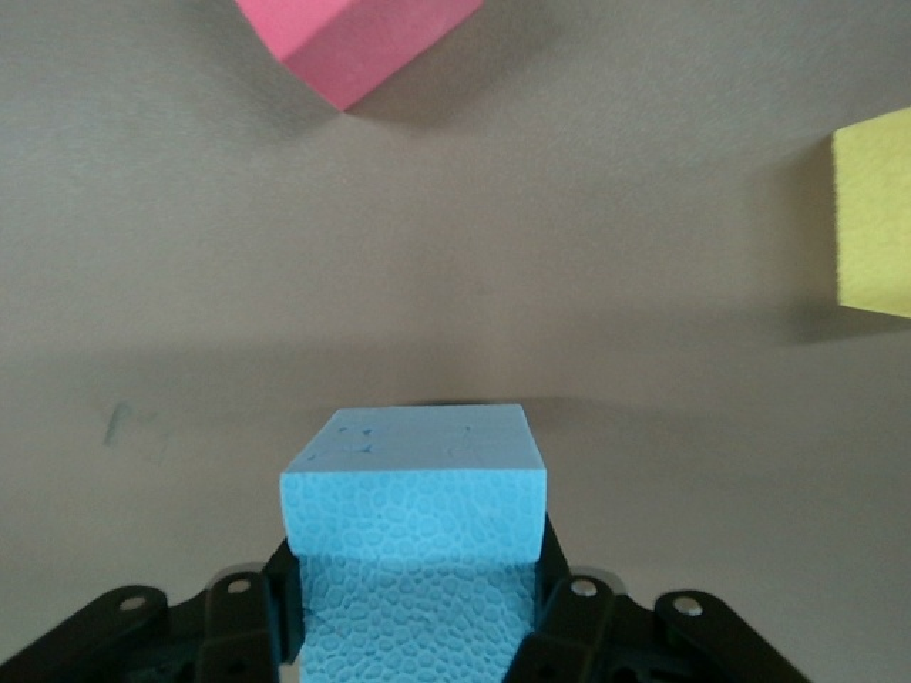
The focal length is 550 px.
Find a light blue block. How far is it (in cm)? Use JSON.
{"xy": [413, 505], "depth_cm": 12.6}
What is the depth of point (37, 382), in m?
0.216
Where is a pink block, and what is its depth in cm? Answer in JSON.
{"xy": [343, 46], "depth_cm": 14.3}
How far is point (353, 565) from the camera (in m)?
0.128
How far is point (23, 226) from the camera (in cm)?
20.4
